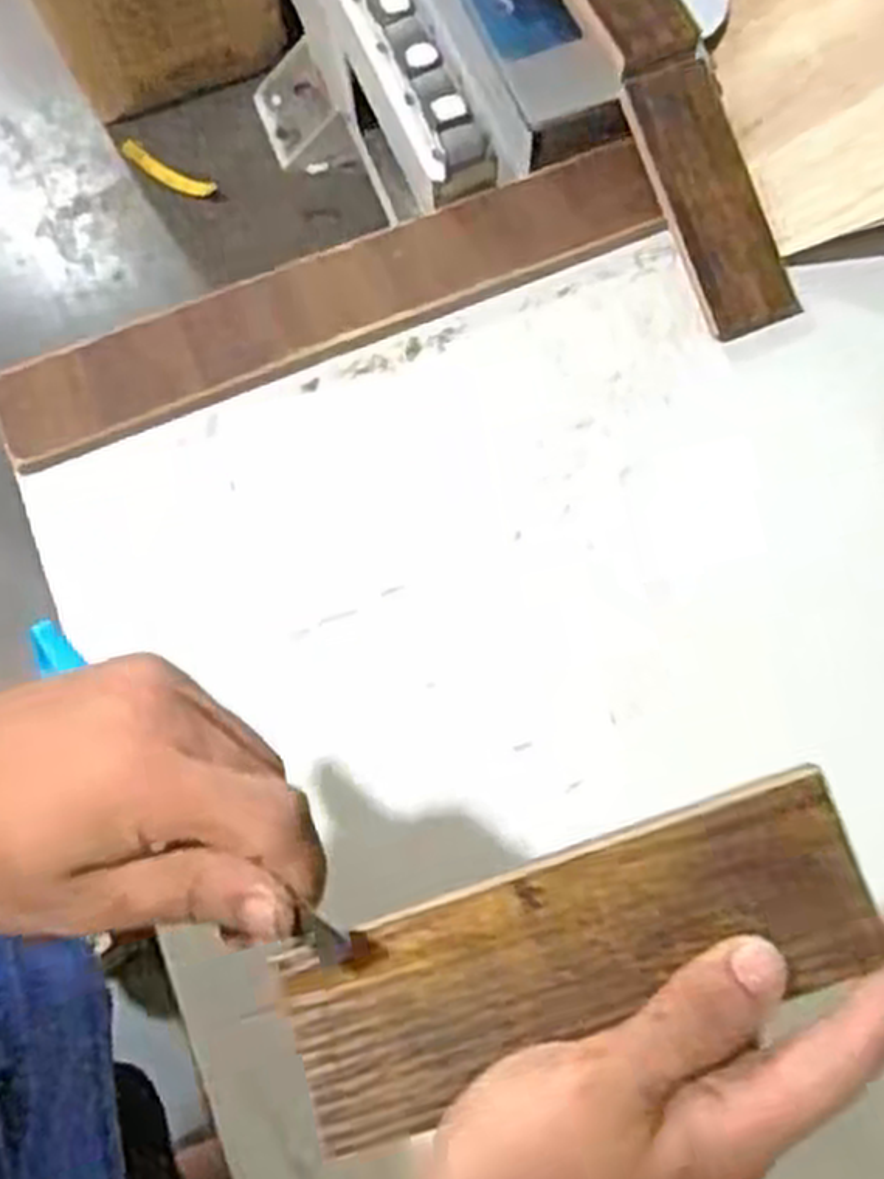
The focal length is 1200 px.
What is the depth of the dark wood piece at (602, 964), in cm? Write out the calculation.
Edge pixels: (301, 1058), (858, 863)
Real size ≈ 17.6 cm
Size in the image = √((858 - 301)² + (1058 - 863)²) = 590 px
Distance = focal length · real size / size in the image = 1200 · 17.6 / 590 = 35.8 cm
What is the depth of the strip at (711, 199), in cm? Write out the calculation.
Edge pixels: (657, 66), (757, 330)
Real size ≈ 18.8 cm
Size in the image = √((757 - 657)² + (330 - 66)²) = 282 px
Distance = focal length · real size / size in the image = 1200 · 18.8 / 282 = 80.0 cm
